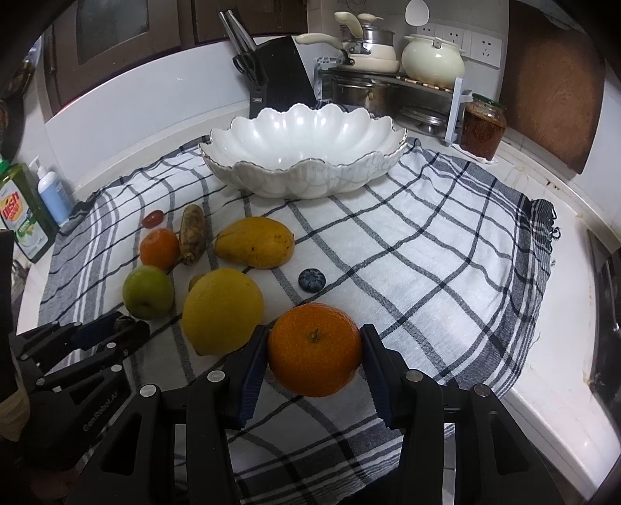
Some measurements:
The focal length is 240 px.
> Work out how much farther pixel (113, 275) lies from the camera than pixel (112, 317) does.
A: 7.1 cm
B: 1.0 cm
C: 1.9 cm
D: 3.6 cm
A
> Which of pixel (192, 246) and pixel (141, 282) is the camera farther from?
A: pixel (192, 246)
B: pixel (141, 282)
A
> Can you tell if pixel (491, 321) is closer to the camera than pixel (203, 131)?
A: Yes
B: No
A
> What's the 3D distance pixel (203, 131) to pixel (491, 321)?
A: 39.7 cm
B: 23.9 cm
C: 66.1 cm
D: 14.4 cm
C
